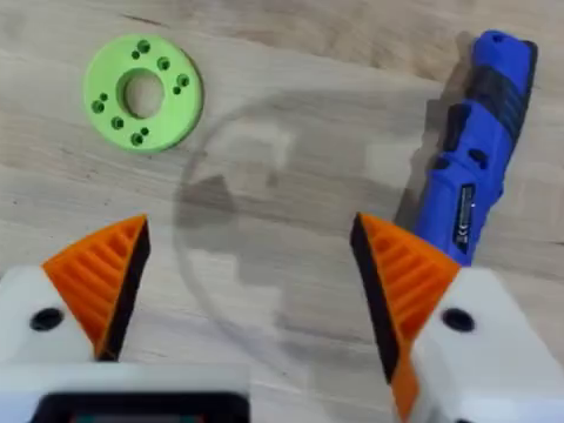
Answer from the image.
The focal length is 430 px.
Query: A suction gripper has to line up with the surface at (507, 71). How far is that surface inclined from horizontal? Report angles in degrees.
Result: 12
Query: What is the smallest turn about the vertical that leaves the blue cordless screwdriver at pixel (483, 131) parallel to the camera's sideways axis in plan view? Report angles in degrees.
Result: 73
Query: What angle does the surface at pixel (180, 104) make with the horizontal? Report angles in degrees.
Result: 1
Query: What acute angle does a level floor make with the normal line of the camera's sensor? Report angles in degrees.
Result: 80
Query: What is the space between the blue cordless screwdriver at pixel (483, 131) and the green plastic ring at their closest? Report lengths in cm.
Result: 18
